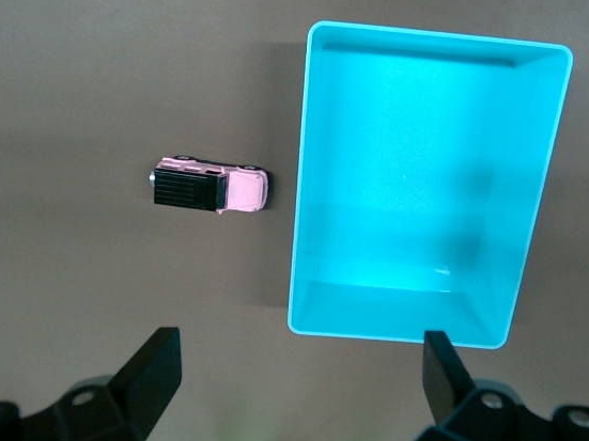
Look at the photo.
How far are the pincers' tips from the empty bin @ 320,197? Answer in a sentence. -> The gap between the jaw tips and the empty bin @ 320,197 is about 336 mm.
